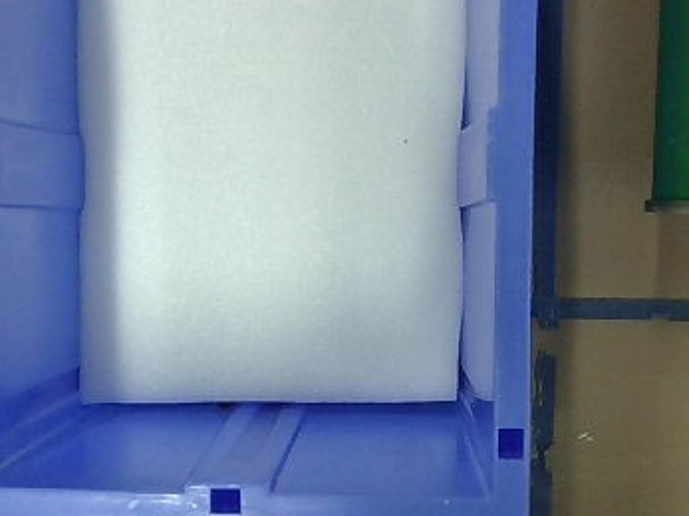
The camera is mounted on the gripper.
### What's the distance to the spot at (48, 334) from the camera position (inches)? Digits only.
14.8

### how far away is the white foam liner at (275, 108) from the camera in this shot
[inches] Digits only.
15.9

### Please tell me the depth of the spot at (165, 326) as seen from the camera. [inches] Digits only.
16.0

